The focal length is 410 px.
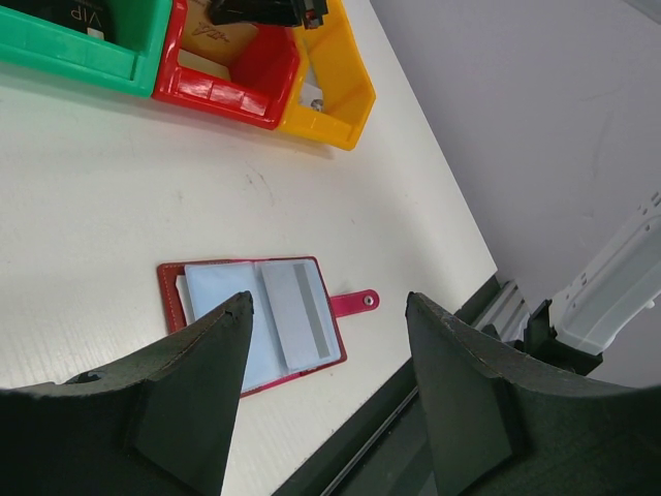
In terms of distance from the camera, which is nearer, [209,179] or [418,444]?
[209,179]

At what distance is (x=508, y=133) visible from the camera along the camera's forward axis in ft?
2.436

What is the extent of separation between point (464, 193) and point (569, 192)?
0.609ft

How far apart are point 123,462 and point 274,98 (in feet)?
1.147

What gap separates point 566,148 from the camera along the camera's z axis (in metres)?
0.696

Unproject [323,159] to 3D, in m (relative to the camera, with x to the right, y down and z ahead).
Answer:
(-0.010, -0.110, 0.471)

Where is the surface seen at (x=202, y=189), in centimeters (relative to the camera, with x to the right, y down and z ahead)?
(-10.6, -5.3, 33.0)

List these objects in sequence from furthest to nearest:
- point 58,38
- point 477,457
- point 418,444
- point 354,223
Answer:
1. point 354,223
2. point 418,444
3. point 58,38
4. point 477,457

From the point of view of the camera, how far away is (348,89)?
1.523ft

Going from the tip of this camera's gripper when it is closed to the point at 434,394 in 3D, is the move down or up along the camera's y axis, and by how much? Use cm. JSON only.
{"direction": "down", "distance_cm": 2.1}

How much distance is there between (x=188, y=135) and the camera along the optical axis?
1.112 ft

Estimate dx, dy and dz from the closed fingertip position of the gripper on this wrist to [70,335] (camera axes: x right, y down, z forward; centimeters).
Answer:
(-14.6, 2.8, 7.7)

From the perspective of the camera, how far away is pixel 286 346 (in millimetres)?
322

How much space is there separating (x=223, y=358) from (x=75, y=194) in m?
0.209

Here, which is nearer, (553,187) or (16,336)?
(16,336)

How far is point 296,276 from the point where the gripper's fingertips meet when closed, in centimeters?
21.1

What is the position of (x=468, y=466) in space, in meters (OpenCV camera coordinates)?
(0.028, 0.043, 0.082)

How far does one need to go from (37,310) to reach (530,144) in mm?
761

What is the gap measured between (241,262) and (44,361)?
0.474 feet

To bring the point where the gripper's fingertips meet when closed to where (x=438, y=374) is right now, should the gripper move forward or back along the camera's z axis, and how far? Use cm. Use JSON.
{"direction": "back", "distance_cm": 4.6}

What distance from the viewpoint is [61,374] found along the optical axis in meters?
0.217

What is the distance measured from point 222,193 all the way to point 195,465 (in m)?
0.280

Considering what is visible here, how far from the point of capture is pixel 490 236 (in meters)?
0.802

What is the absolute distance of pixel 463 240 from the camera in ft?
2.253

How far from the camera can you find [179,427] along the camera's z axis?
80 mm

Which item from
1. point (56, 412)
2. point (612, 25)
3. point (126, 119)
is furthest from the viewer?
point (612, 25)
